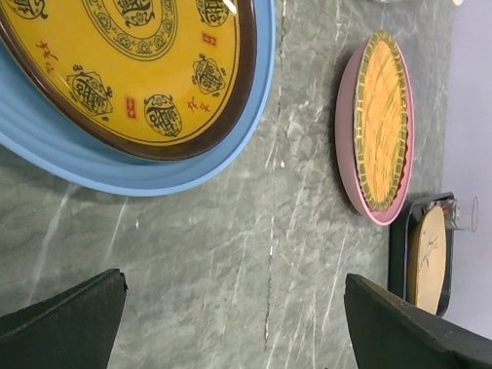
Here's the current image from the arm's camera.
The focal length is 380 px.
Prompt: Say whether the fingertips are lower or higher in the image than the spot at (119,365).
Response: The fingertips are higher in the image.

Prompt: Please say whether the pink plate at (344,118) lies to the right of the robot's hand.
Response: Yes

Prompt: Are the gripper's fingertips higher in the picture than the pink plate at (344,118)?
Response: No.

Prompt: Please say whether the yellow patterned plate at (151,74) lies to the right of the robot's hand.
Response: No

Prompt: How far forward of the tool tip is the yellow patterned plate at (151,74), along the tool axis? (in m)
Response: 0.100 m more.

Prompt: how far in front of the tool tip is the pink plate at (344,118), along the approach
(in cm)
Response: 21.5 cm ahead.

